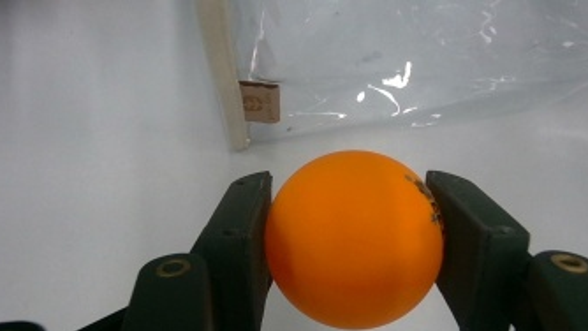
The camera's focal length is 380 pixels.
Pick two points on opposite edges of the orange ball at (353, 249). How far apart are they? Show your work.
True size: about 4.2 cm
Endpoints: (353, 152), (353, 328)
Size in the image = 328 - 152 = 176 px
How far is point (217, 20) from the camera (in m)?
0.130
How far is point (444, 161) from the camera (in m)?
0.216
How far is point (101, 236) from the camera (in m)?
0.219
